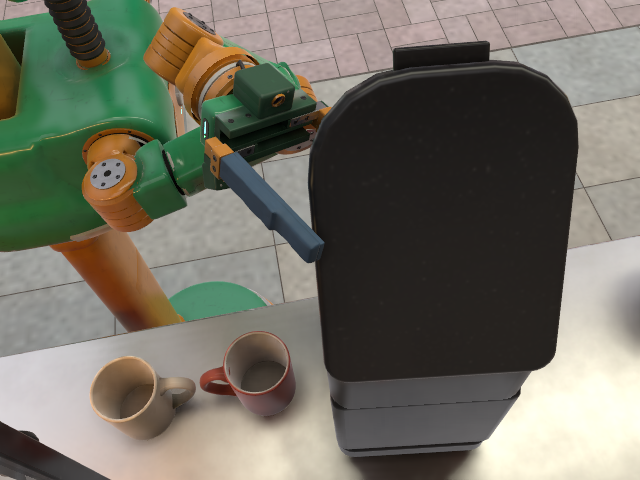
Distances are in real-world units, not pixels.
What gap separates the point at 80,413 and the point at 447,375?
536 millimetres

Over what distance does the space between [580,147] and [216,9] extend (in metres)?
1.567

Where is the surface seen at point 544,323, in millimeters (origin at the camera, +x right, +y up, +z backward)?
(167, -62, -446)

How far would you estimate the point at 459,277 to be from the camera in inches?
16.91

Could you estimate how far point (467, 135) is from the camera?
1.264 ft

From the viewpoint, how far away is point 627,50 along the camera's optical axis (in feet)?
7.437

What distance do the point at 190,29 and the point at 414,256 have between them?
0.846 feet

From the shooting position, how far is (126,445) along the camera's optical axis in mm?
761

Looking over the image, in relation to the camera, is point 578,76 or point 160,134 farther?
point 578,76

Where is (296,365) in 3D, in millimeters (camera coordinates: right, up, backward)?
(-31, -168, -803)

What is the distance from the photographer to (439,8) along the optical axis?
2.461 meters

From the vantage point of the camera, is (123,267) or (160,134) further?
(123,267)

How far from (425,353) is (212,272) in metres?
1.470

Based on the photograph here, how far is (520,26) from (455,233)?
2.244m

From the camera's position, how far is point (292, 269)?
6.087 feet

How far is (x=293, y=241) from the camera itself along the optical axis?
0.390m

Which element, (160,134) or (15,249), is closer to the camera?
(160,134)

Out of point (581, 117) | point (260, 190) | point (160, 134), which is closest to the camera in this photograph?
point (260, 190)

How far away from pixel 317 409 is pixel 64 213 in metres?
0.419

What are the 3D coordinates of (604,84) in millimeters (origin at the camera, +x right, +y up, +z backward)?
(1035, 566, -2182)

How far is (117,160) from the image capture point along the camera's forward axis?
68.9 centimetres

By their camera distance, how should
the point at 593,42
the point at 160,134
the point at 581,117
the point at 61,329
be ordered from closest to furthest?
the point at 160,134, the point at 61,329, the point at 581,117, the point at 593,42

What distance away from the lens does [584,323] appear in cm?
80.9
